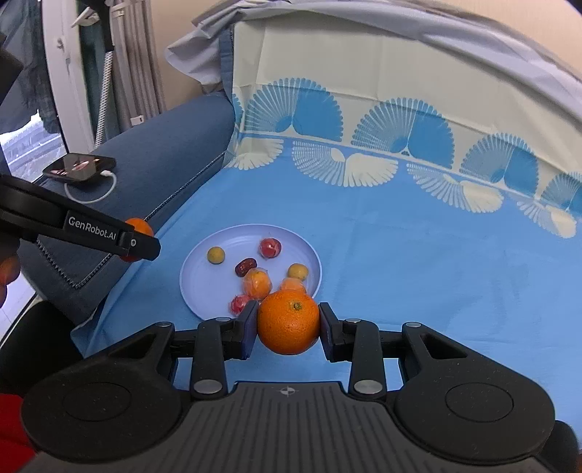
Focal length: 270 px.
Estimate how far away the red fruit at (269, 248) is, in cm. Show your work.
Real span ≈ 3.3 cm
Opposite edges: (259, 248), (281, 248)
Span in the image = 281 - 259 = 22 px
Distance = focal length × real span / span in the image = 270 × 3.3 / 22 = 40.5 cm
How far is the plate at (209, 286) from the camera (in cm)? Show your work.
Real span ≈ 19.9 cm
Opposite edges: (180, 284), (315, 251)
Span in the image = √((315 - 180)² + (284 - 251)²) = 139 px
Distance = focal length × real span / span in the image = 270 × 19.9 / 139 = 38.7 cm
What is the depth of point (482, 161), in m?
0.563
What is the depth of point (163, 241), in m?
0.445
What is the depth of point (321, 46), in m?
0.551
